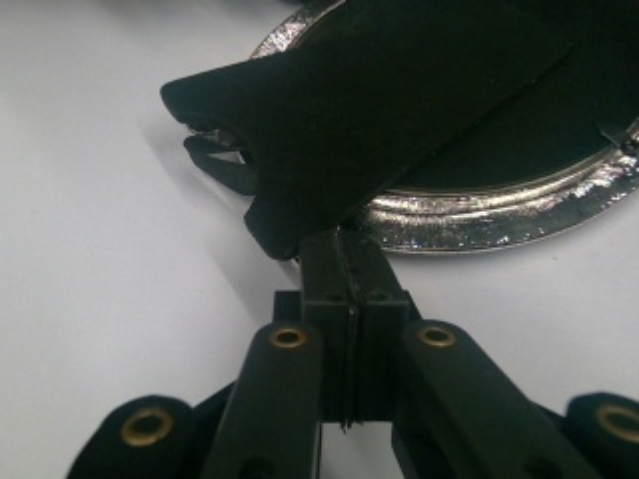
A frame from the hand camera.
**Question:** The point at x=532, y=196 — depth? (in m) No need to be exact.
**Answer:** Somewhere near 0.11 m.

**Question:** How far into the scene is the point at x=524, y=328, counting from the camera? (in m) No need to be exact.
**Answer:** About 0.11 m.

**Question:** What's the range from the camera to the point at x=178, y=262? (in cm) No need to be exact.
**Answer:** That's 12 cm.

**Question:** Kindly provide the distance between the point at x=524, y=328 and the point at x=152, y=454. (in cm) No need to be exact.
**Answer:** Best guess: 10 cm.

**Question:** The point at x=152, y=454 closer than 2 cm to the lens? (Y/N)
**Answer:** N

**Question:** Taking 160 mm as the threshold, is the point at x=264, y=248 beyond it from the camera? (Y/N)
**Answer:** N

